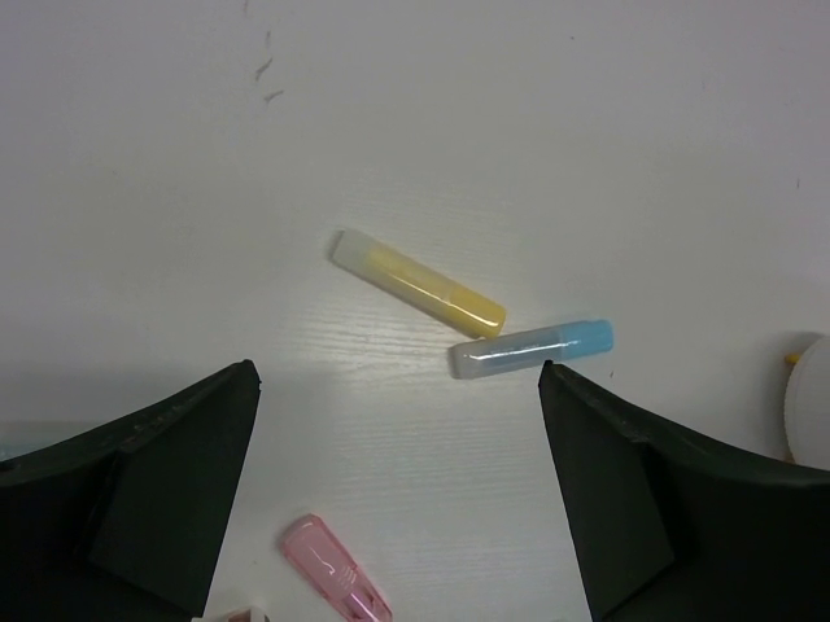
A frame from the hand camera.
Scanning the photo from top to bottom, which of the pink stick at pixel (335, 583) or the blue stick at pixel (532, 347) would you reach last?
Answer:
The pink stick
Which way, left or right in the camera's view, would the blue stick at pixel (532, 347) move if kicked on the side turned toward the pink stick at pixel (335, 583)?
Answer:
Right
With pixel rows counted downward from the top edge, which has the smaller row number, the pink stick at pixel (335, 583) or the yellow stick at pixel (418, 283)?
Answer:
The yellow stick
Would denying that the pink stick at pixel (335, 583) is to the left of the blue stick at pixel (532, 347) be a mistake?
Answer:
Yes
